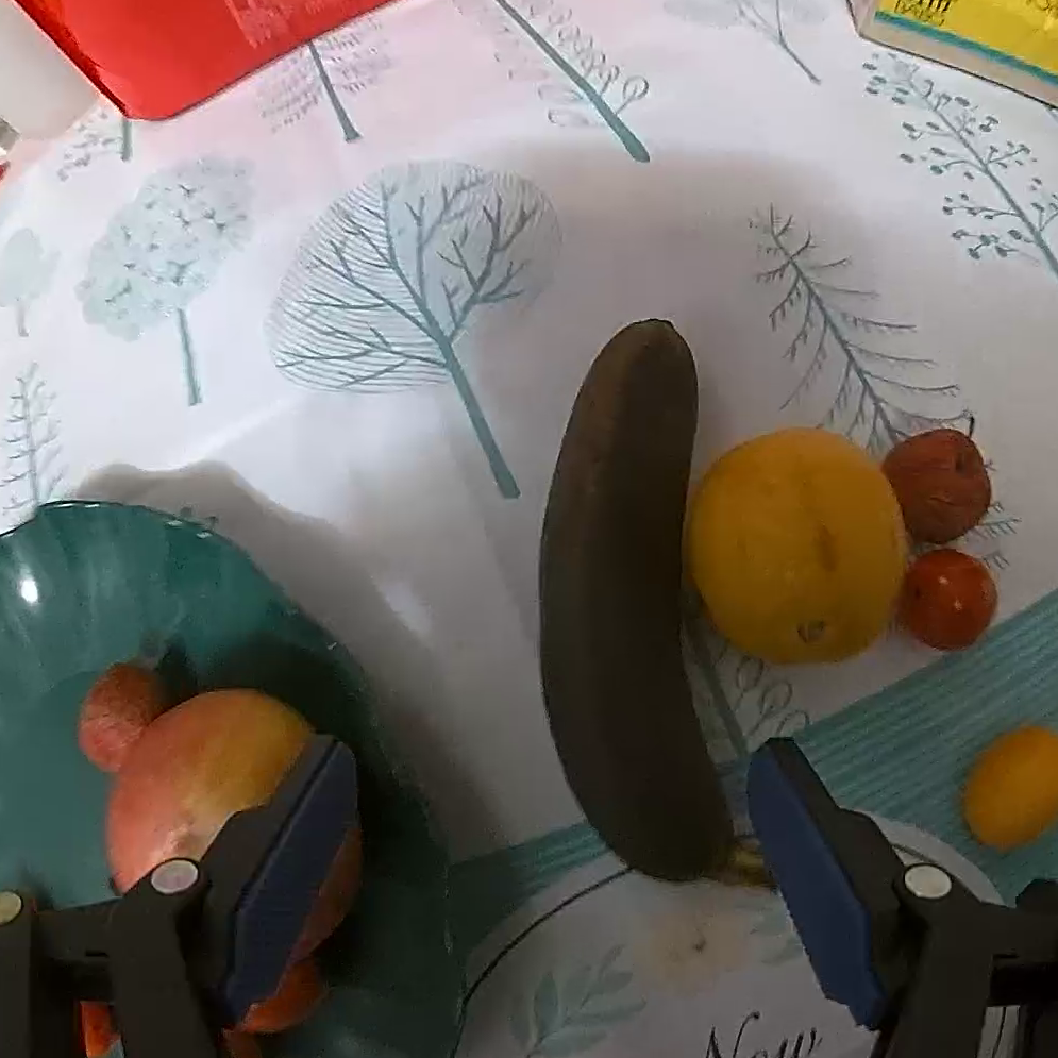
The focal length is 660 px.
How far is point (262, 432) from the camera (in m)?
0.185
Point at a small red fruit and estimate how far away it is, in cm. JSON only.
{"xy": [936, 487], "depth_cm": 14.4}
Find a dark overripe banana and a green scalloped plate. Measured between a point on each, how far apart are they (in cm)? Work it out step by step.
Dark overripe banana: pixel (622, 583), depth ~ 14.4 cm
Green scalloped plate: pixel (15, 625), depth ~ 17.2 cm
Offset in the image plane ~ 20.1 cm
Depth offset = 17.2 - 14.4 = 2.8 cm
Total distance = sqrt(offset in the image plane**2 + depth offset**2) = sqrt(20.1**2 + 2.8**2) = 20.3 cm
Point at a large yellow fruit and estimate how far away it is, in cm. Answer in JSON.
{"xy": [798, 544], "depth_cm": 12.1}
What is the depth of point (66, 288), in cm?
20.3
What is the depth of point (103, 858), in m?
0.170
